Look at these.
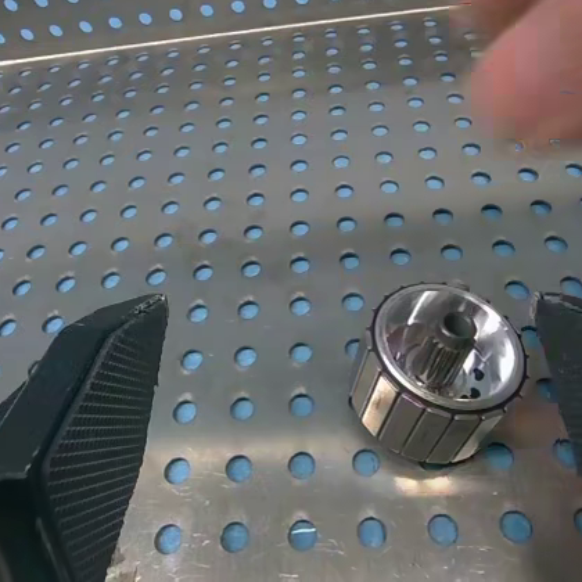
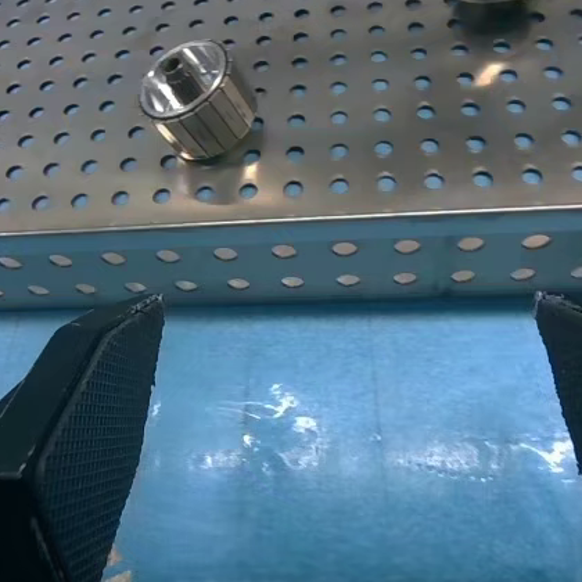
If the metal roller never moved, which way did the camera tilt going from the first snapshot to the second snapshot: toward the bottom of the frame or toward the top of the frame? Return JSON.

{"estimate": "toward the bottom of the frame"}

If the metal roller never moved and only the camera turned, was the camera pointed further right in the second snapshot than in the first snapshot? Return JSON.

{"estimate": "yes"}

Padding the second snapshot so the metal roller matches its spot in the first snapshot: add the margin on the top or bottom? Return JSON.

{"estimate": "top"}

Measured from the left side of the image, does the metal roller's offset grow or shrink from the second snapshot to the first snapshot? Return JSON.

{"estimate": "grow"}

